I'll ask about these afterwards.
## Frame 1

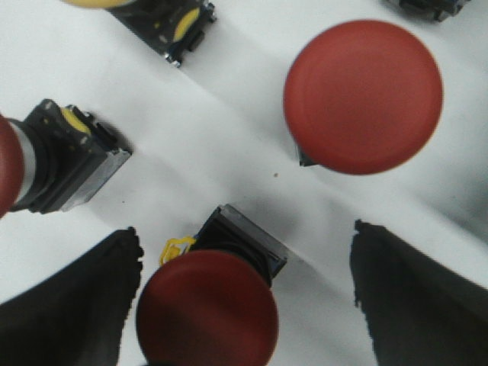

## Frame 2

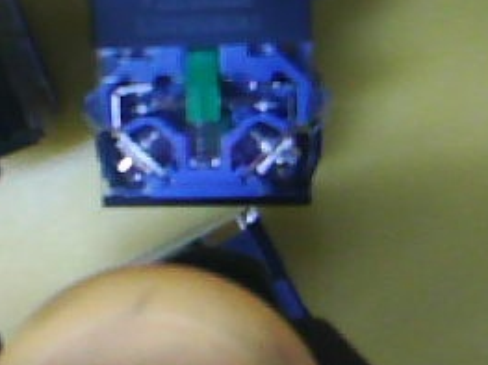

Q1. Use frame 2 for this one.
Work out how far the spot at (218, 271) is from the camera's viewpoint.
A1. In camera coordinates, the spot at (218, 271) has a depth of 5.1 inches.

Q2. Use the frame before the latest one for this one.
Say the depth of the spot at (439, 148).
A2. From the lens, the spot at (439, 148) is about 6.4 inches away.

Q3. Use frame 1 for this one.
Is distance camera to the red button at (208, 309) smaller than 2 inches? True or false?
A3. False

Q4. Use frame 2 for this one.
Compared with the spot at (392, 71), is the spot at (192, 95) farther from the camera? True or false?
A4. False

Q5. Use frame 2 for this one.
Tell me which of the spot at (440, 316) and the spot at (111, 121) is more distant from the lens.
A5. Comparing the spot at (440, 316) with the spot at (111, 121), the object at greater depth is the spot at (440, 316).

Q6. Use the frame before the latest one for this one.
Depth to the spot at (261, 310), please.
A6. Relative to the camera, the spot at (261, 310) sits at a depth of 3.9 inches.

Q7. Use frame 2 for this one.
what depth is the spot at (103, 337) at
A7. The photo places the spot at (103, 337) at a depth of 3.6 inches.

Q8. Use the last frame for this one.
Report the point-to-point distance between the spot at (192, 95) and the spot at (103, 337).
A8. From the spot at (192, 95) to the spot at (103, 337) it is 2.1 inches.

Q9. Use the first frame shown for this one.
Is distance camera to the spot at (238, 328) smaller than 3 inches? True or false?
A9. False

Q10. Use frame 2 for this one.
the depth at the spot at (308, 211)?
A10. In camera coordinates, the spot at (308, 211) has a depth of 6.6 inches.

